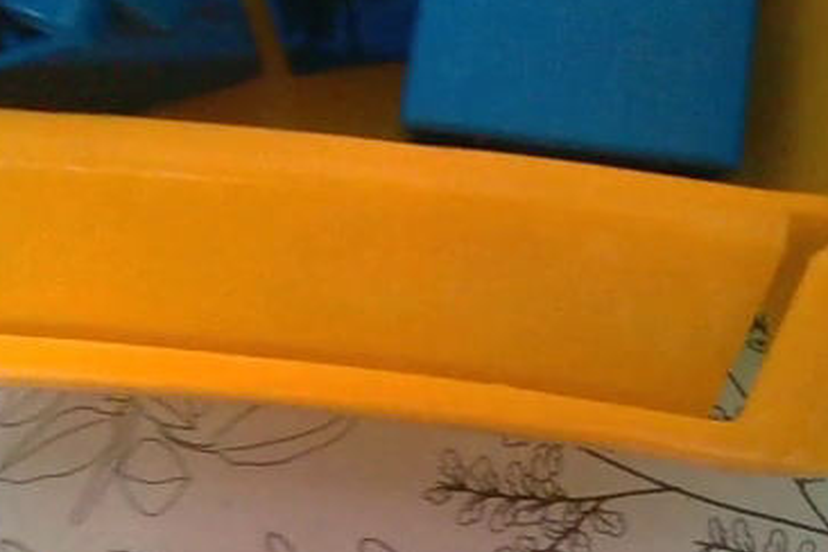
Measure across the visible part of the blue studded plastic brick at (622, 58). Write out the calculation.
Actual size ≈ 3.1 cm
Endpoints: (416, 31), (748, 75)
Size in pixels = sqrt((748 - 416)^2 + (75 - 31)^2) = 335 px
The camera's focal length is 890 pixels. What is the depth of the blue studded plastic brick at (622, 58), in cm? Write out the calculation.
Distance from the camera = focal length * actual size / size in pixels = 890 * 3.1 / 335 = 8.2 cm
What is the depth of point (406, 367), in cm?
7.9
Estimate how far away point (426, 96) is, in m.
0.081
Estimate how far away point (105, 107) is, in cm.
10.8
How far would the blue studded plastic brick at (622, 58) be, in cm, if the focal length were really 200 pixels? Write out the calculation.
Distance from the camera = focal length * actual size / size in pixels = 200 * 3.1 / 335 = 1.9 cm
